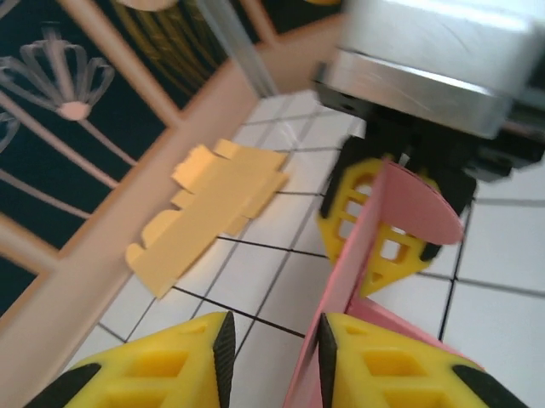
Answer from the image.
how far away is point (193, 370) from point (514, 132)
Answer in centimeters. Round it. Number only.
15
What is the distance between point (67, 163) and point (295, 42), measured point to point (centimeters)? Round it. Number only.
51
I want to know how far point (295, 42) is from the camera. Answer in centimeters. Round it. Number only.
73
